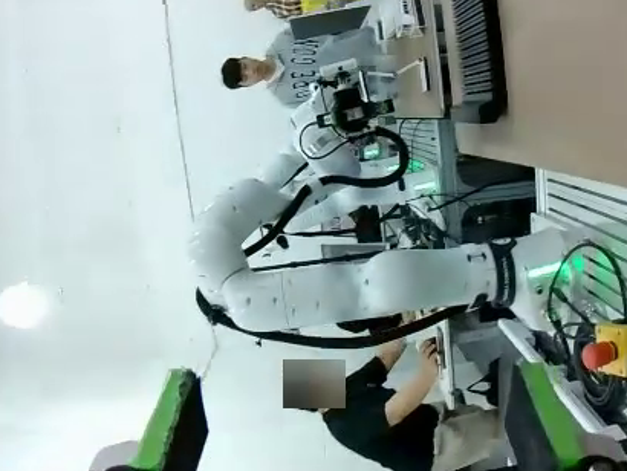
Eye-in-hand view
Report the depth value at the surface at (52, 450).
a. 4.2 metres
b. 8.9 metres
a
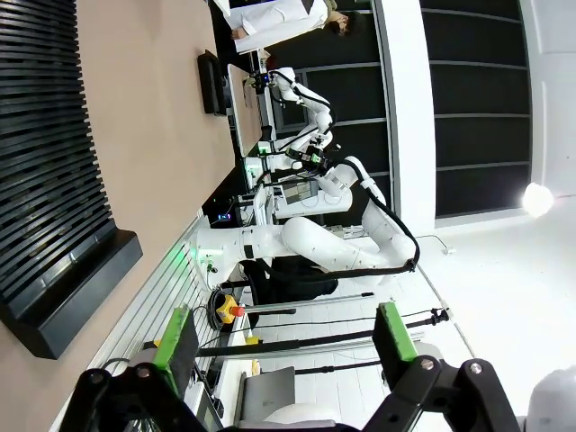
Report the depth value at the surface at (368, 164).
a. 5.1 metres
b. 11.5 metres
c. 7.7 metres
a
